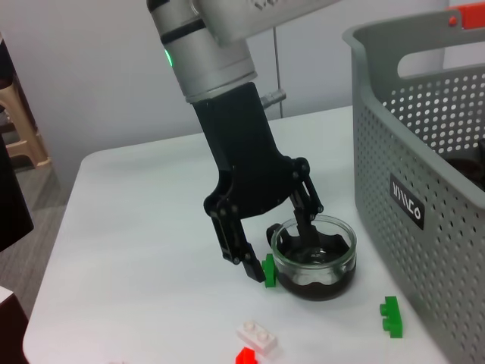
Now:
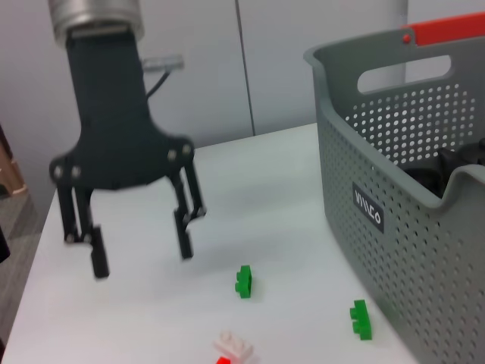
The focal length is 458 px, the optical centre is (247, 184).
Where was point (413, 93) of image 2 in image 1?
[456, 80]
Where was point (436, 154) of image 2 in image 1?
[475, 145]
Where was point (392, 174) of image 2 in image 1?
[438, 167]
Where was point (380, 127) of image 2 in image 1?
[418, 114]
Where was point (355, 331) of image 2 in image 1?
[384, 328]
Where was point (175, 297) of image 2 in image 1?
[198, 282]
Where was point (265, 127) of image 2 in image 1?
[293, 109]
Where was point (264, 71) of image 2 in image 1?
[295, 51]
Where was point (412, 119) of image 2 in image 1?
[453, 107]
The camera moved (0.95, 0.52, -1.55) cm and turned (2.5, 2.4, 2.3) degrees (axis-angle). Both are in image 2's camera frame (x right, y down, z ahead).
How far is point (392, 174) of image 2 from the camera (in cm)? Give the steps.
Match in image 1: (438, 167)
Lens distortion: small
Without the rotation = (438, 167) rotated by (-2.5, -2.4, -2.3) degrees = (415, 180)
Disparity in x = 415 − 392 = 23 px
Pixels from centre = 415 − 247 = 168 px
Depth = (focal length × move right − pixels from centre × move ahead) ÷ disparity = (458 × 0.95 − 168 × (-1.55)) ÷ 23 = (435.1 − (-260.4)) ÷ 23 = 695.5 ÷ 23 = 30.2 cm
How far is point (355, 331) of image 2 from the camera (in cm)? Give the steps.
Match in image 1: (384, 328)
Lens distortion: small
Without the rotation = (384, 328) rotated by (-2.5, -2.4, -2.3) degrees = (371, 343)
Disparity in x = 371 − 355 = 16 px
Pixels from centre = 371 − 247 = 124 px
Depth = (focal length × move right − pixels from centre × move ahead) ÷ disparity = (458 × 0.95 − 124 × (-1.55)) ÷ 16 = (435.1 − (-192.2)) ÷ 16 = 627.3 ÷ 16 = 39.2 cm
